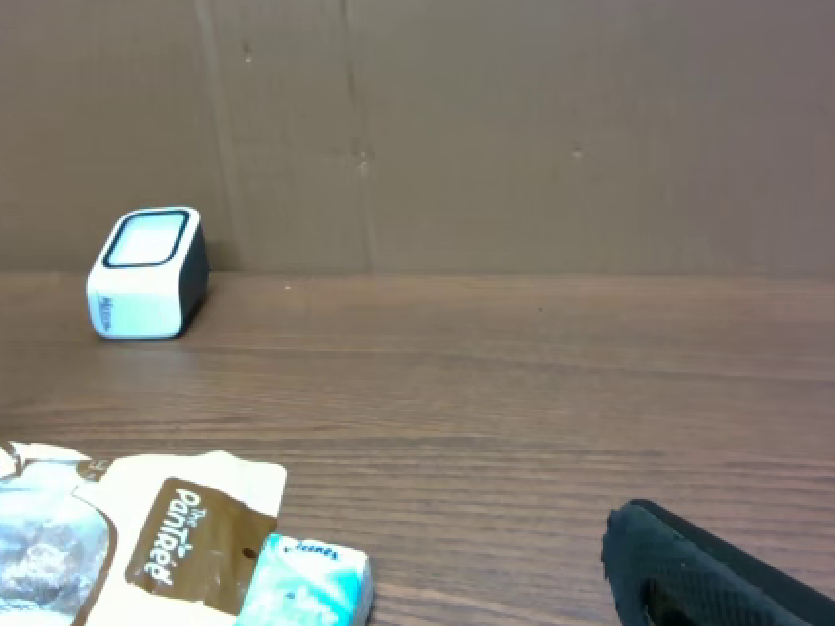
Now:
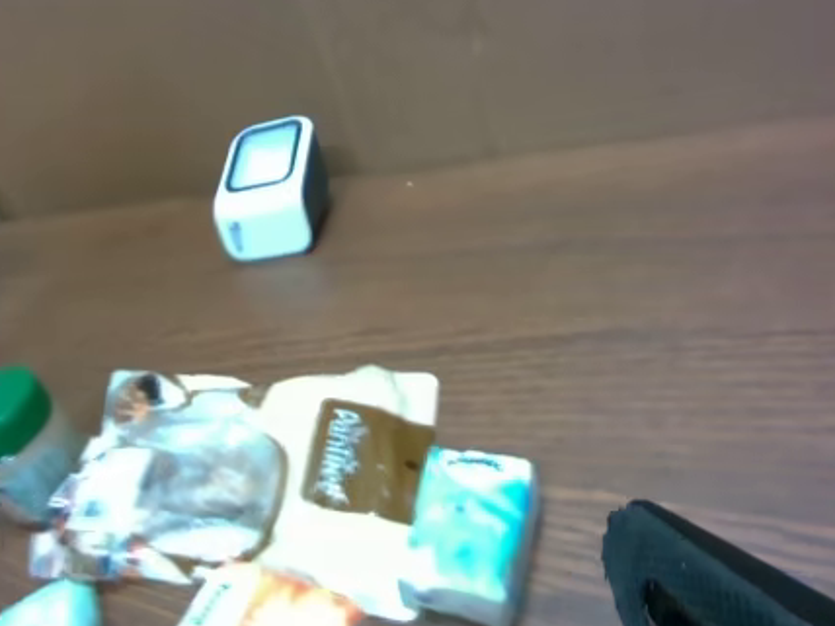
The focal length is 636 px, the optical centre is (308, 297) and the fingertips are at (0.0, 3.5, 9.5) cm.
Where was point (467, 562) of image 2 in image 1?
out of view
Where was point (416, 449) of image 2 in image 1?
[255, 537]
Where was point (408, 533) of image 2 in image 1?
[234, 622]
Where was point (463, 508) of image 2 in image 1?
[294, 595]
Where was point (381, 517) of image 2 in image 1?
[208, 606]
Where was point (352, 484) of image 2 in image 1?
[182, 568]
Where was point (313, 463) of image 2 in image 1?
[144, 543]
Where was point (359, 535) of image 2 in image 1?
[182, 624]
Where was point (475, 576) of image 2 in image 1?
out of view
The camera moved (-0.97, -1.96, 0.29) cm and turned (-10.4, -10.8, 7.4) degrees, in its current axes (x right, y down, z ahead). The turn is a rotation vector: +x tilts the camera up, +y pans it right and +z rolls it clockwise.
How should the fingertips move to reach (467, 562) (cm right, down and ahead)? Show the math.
Same point in image 1: out of view, so can't triangulate
Estimated depth ≈ 26.1 cm
Right of the camera = (x - centre x) · depth / focal length = (467 - 308) · 26.1 / 636 = 6.5 cm
Down from the camera = (y - centre y) · depth / focal length = (562 - 297) · 26.1 / 636 = 10.9 cm
From the fingertips = (right, down, depth) - fingertips = (6.5, 10.9, 26.1) - (0.0, 3.5, 9.5) = (6.5, 7.4, 16.6) cm
Between the fingers? no
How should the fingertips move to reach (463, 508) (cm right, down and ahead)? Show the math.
Same point in image 1: (294, 595)
Lens distortion: small
Corrected for the turn = (294, 595) rotated by (10.4, 10.8, -7.4) degrees = (442, 460)
Disparity in y = 460 - 508 = -48 px
Pixels from centre = 460 - 297 = 163 px
Depth = (focal length · move down - pixels from centre · move ahead) / disparity = (636 · (-1.96) - 163 · 0.29) / (-48) = (-1246.56 - 47.27) / (-48) = -1293.83 / (-48) = 27.0 cm
Right of the camera = (x - centre x) · depth / focal length = (463 - 308) · 27.0 / 636 = 6.6 cm
Down from the camera = (y - centre y) · depth / focal length = (508 - 297) · 27.0 / 636 = 9.0 cm
From the fingertips = (right, down, depth) - fingertips = (6.6, 9.0, 27.0) - (0.0, 3.5, 9.5) = (6.6, 5.5, 17.5) cm
Between the fingers? no
